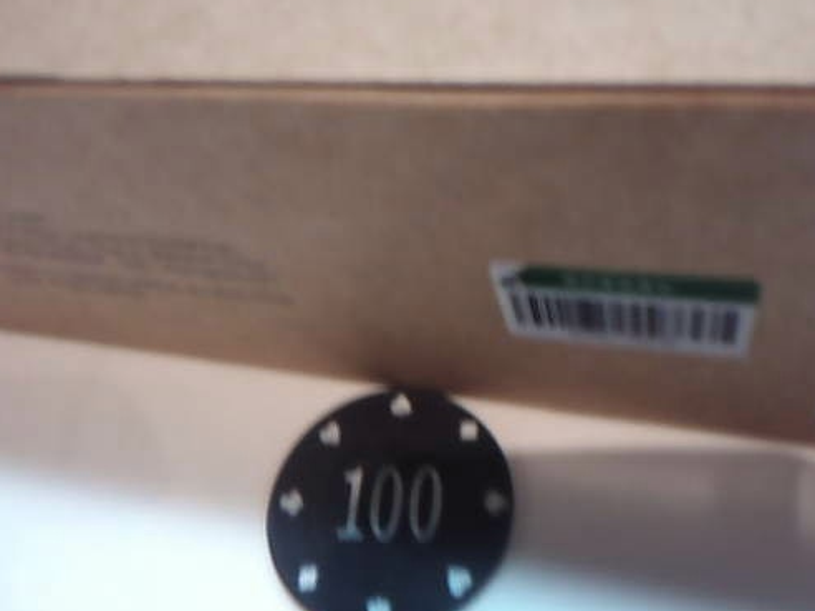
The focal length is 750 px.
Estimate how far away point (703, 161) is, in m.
0.063
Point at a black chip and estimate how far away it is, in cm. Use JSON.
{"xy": [390, 514], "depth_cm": 11.6}
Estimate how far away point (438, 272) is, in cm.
8.9
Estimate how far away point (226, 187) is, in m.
0.084
